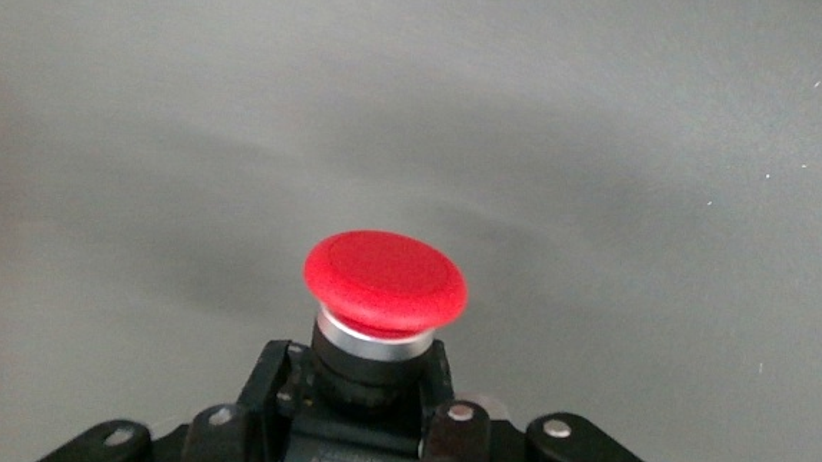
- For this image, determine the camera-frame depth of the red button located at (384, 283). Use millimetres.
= 132
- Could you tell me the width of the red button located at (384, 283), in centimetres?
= 4.0
